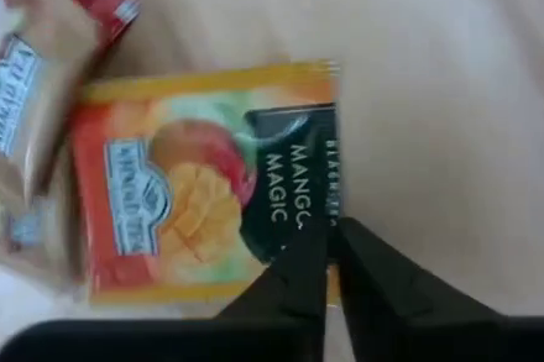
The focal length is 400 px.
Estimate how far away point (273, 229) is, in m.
0.101
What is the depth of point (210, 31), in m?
0.101
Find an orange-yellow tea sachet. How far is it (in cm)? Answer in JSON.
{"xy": [207, 155], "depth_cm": 10.1}
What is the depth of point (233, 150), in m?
0.100
